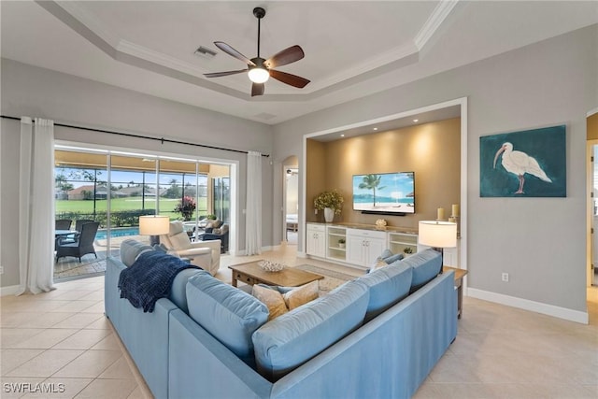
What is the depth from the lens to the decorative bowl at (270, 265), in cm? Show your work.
Edge pixels: (258, 264), (284, 268)
Real size across the view ≈ 35.6 cm
Size in the image = √((284 - 258)² + (268 - 264)²) = 26 px
Focal length ≈ 270 px
Depth = focal length · real size / size in the image = 270 · 35.6 / 26 = 369.7 cm
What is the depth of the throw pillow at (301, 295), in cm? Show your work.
Edge pixels: (284, 302), (319, 287)
Real size across the view ≈ 23.8 cm
Size in the image = √((319 - 284)² + (302 - 287)²) = 38 px
Depth = focal length · real size / size in the image = 270 · 23.8 / 38 = 169.1 cm
